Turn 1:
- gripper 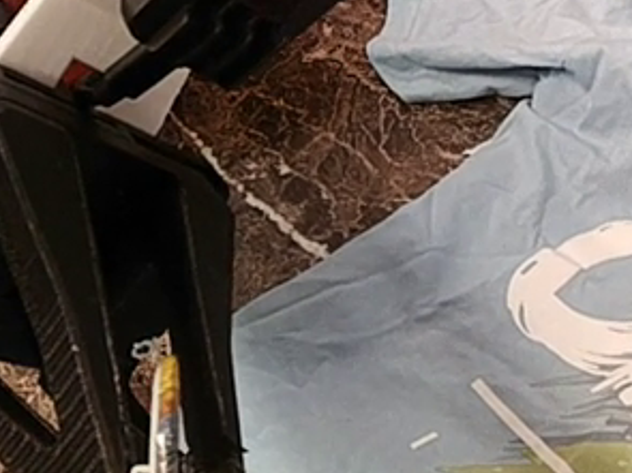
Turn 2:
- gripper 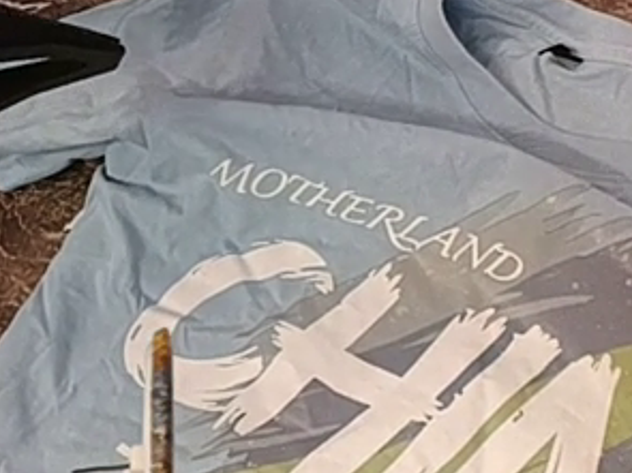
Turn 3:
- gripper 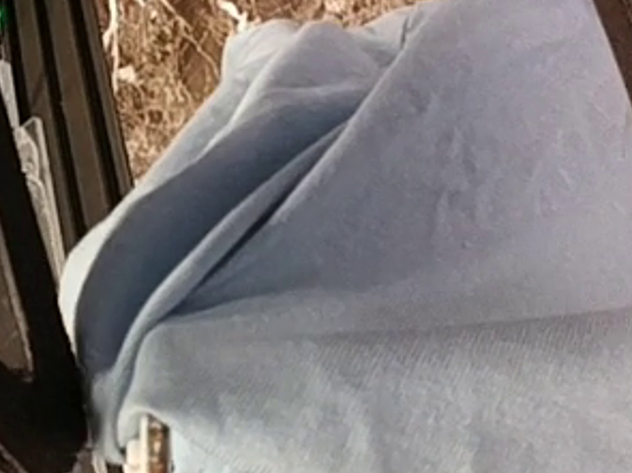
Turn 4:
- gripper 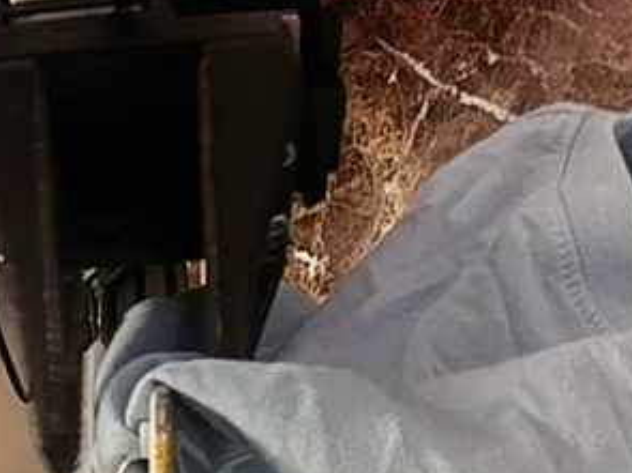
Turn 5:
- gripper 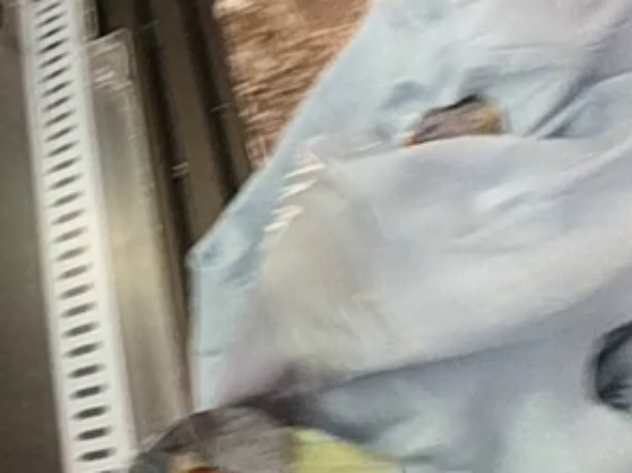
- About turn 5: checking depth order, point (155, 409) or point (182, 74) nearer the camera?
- Of point (155, 409) and point (182, 74), the shallower in depth is point (155, 409).
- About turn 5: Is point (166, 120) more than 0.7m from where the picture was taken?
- No.
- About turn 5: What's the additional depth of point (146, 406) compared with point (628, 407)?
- Behind point (628, 407), at a greater camera distance, sits point (146, 406), by 0.064m.
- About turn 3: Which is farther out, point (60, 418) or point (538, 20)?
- Comparing point (60, 418) with point (538, 20), the object at greater depth is point (538, 20).
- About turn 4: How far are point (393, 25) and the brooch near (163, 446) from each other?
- The distance from point (393, 25) to the brooch near (163, 446) is 0.380m.
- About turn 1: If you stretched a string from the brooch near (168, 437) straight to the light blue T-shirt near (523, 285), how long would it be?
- Measured in 3D, the distance from the brooch near (168, 437) to the light blue T-shirt near (523, 285) is 0.236m.
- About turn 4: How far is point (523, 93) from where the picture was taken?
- The depth of point (523, 93) is 0.321m.
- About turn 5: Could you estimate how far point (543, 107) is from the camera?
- Looking through the camera, point (543, 107) is about 0.309m away.
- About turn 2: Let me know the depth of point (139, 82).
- The range from the camera to point (139, 82) is 0.394m.
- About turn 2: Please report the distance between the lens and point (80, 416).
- Relative to the camera, point (80, 416) sits at a depth of 0.338m.
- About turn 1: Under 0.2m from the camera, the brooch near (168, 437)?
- Yes.
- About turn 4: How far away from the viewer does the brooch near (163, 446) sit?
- The range from the camera to the brooch near (163, 446) is 0.098m.
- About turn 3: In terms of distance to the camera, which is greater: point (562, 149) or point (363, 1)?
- Between point (562, 149) and point (363, 1), the more distant from the lens is point (363, 1).
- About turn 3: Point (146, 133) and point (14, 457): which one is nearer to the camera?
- Comparing point (146, 133) with point (14, 457), the nearer to the camera is point (14, 457).
